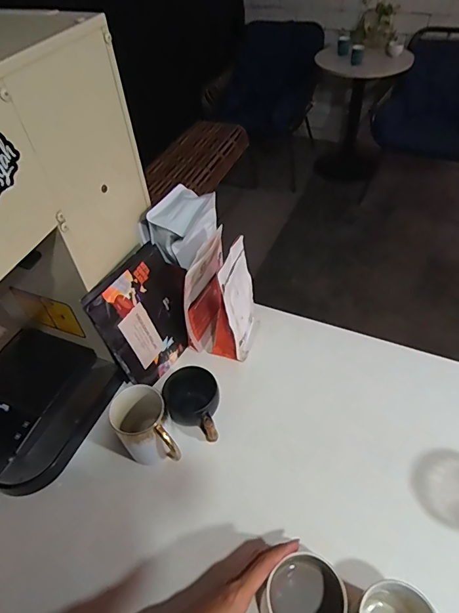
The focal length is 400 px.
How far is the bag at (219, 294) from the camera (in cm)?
65.2
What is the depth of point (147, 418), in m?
0.512
